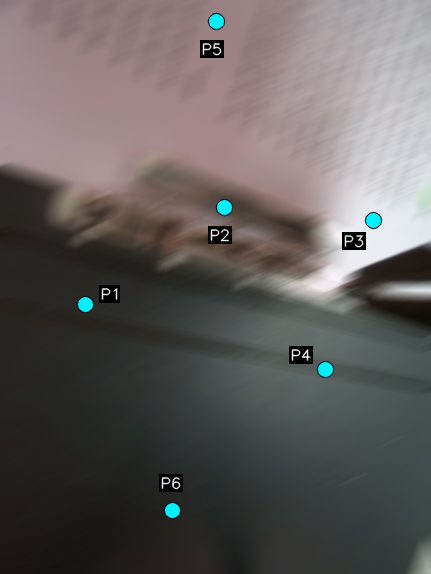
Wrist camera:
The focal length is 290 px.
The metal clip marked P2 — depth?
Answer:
~97 millimetres
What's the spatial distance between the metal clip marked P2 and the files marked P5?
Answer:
~54 millimetres
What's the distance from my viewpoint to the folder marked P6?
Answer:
~106 millimetres
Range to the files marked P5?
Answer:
~88 millimetres
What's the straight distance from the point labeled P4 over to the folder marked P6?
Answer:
~78 millimetres
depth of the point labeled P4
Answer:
~120 millimetres
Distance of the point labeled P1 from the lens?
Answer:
~87 millimetres
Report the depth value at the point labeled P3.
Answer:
~117 millimetres
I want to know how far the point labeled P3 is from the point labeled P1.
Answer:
~105 millimetres
